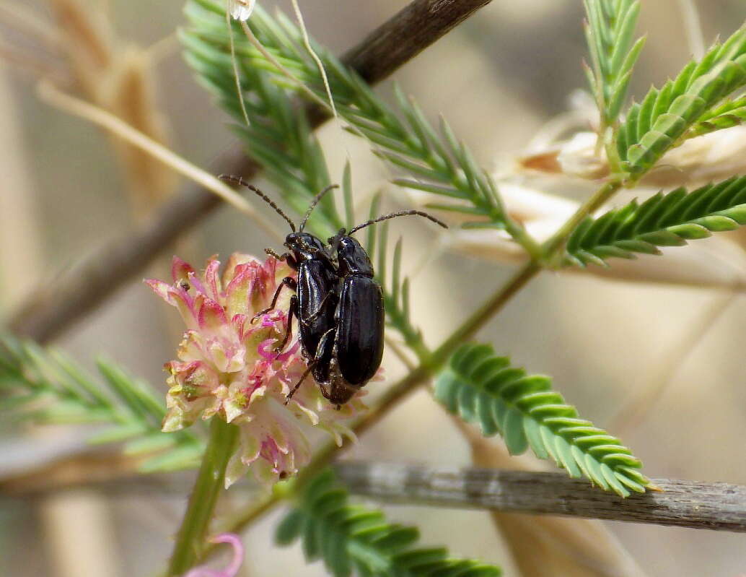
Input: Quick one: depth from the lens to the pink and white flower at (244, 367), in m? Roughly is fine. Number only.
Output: 0.05
